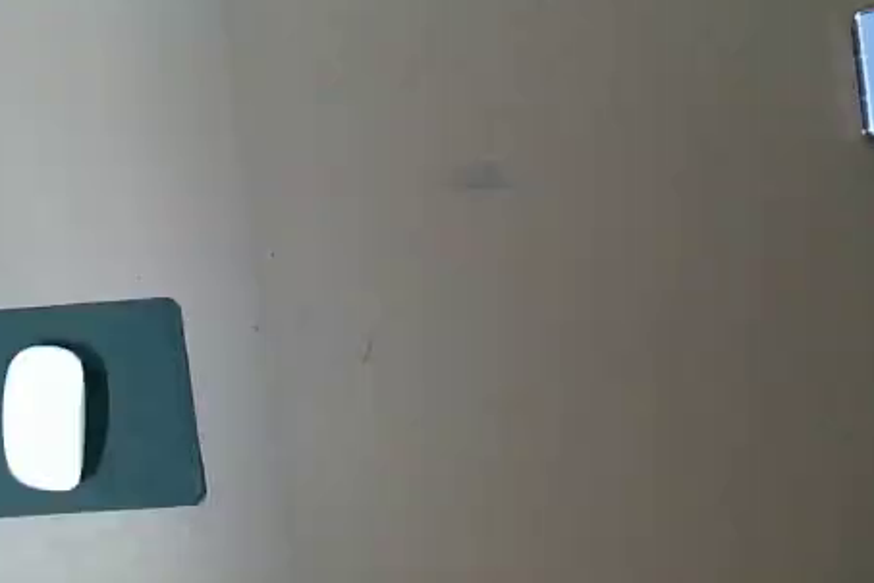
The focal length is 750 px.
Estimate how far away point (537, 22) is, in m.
0.525
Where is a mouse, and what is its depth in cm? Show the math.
Location: (43, 385)
Opposite edges: (44, 346), (44, 489)
Size in the image = 489 - 346 = 143 px
True size ≈ 10.8 cm
Depth = focal length · true size / size in the image = 750 · 10.8 / 143 = 56.6 cm
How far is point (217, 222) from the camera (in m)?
0.552
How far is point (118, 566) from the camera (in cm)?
59.7
